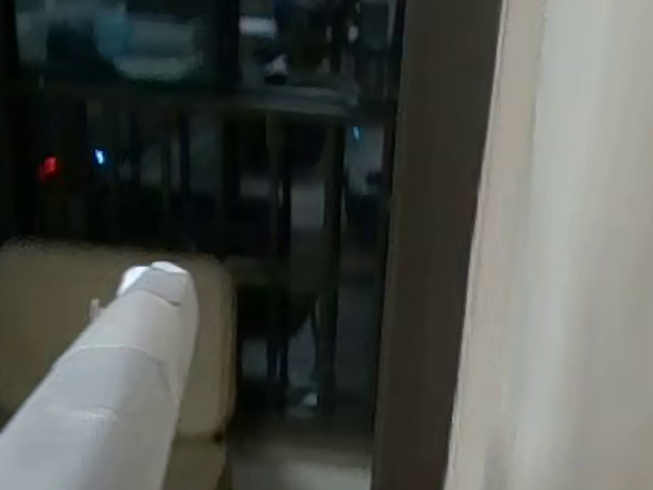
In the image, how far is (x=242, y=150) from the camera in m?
2.06

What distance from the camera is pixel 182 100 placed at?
2057 mm

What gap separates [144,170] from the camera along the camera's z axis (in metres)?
2.12

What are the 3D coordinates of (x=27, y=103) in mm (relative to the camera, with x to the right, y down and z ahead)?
(-646, -302, 2121)

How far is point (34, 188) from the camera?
2185 millimetres

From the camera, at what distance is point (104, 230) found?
2.18 metres

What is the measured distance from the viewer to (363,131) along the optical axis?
6.558 ft

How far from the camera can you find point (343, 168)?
2.03 m

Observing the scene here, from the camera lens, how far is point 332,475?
2.14 m

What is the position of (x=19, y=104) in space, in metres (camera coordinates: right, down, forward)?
(-0.666, -0.300, 2.127)
